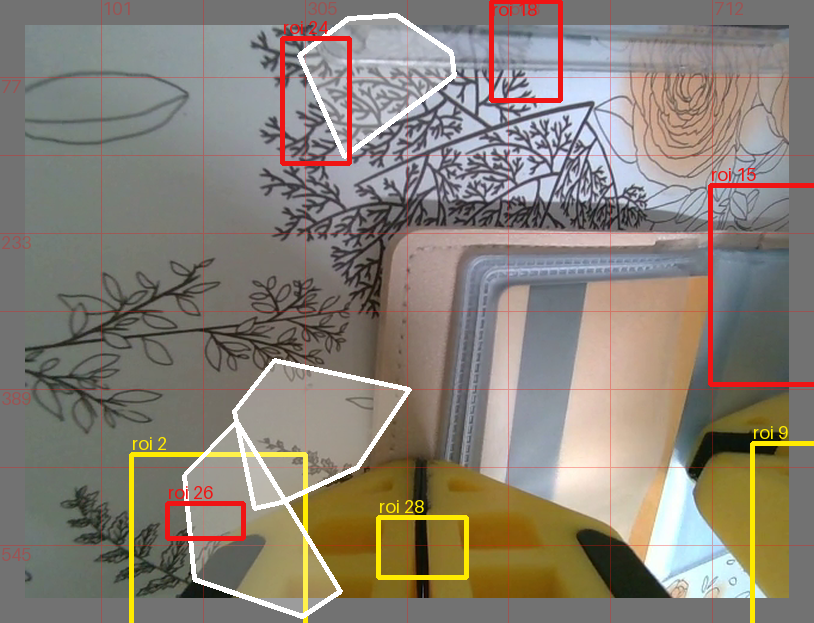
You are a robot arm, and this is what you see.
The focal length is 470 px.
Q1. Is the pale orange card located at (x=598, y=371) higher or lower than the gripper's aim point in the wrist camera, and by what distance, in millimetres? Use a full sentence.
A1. The up/down offset of the pale orange card located at (x=598, y=371) from the tool axis, in the gripper frame, is 15mm up.

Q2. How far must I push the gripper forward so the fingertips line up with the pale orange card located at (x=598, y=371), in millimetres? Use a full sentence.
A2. In the pointing direction, the distance still to close between the jaws and the pale orange card located at (x=598, y=371) is 18mm.

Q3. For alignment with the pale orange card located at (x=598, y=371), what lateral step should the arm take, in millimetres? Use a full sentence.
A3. The sideways correction needed to align the end effector with the pale orange card located at (x=598, y=371) is 40mm to the right.

